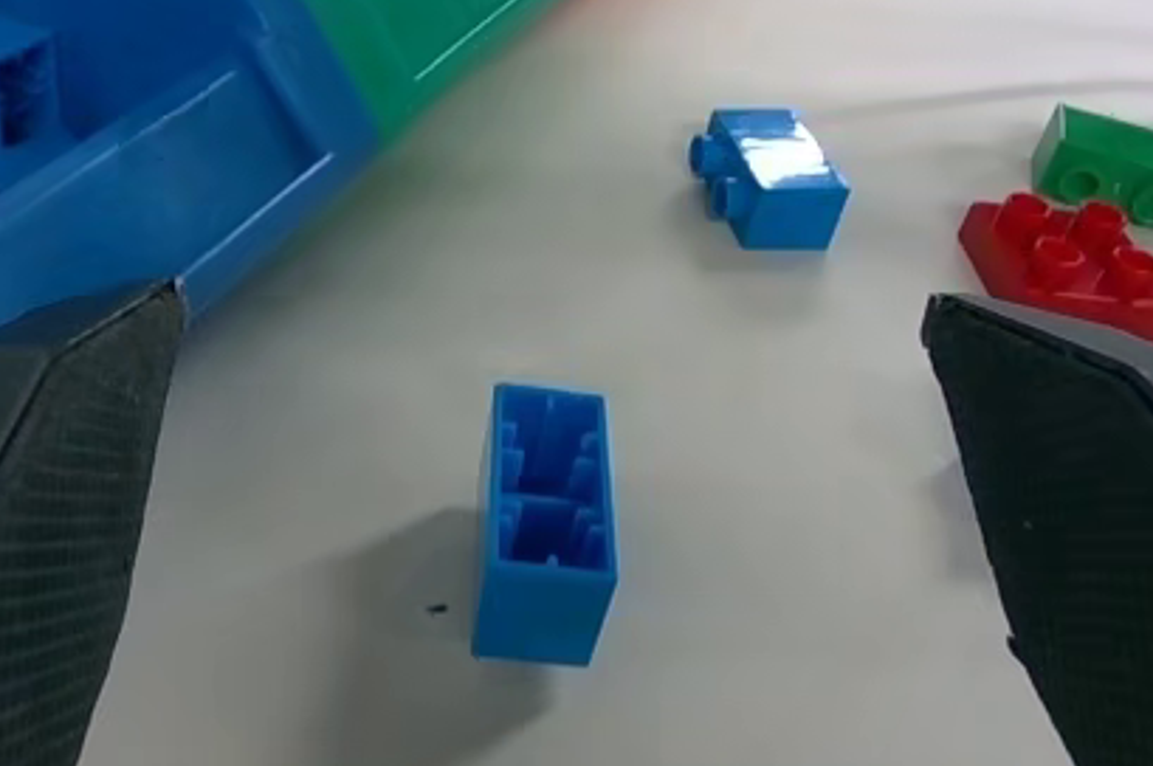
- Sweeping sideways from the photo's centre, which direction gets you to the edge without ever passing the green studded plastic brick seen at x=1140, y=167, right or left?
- Left
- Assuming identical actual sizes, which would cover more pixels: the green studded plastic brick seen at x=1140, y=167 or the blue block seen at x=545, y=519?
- The blue block
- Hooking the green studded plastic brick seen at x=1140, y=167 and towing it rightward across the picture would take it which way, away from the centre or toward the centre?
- Away from the centre
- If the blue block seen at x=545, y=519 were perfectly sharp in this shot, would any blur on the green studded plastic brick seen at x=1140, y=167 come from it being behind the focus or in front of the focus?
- Behind the focus
